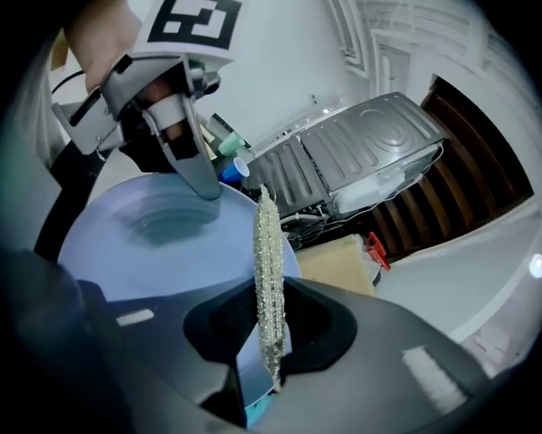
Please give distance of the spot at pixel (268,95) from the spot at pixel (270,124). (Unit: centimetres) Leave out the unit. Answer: 51.2
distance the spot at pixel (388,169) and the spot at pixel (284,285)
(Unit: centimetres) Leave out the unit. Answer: 71.9
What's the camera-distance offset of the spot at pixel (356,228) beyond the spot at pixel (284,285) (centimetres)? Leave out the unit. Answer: 181.9
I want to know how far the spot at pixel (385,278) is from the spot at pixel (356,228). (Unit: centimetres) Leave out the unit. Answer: 97.6
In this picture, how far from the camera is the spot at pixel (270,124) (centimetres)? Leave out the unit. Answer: 200.2
